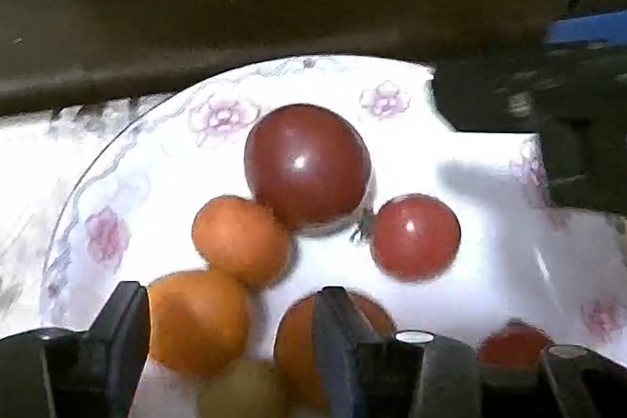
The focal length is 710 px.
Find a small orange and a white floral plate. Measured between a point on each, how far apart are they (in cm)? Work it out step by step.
Small orange: pixel (236, 233), depth ≈ 20.6 cm
White floral plate: pixel (565, 272), depth ≈ 21.1 cm
Difference across the image ≈ 10.9 cm
Depth difference = 21.1 − 20.6 = 0.5 cm
Straight-line distance = √(difference across the image² + depth difference²) = √(10.9² + 0.5²) = 10.9 cm
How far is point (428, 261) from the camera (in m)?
0.21
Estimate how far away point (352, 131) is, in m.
0.23
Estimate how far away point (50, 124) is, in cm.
27.5
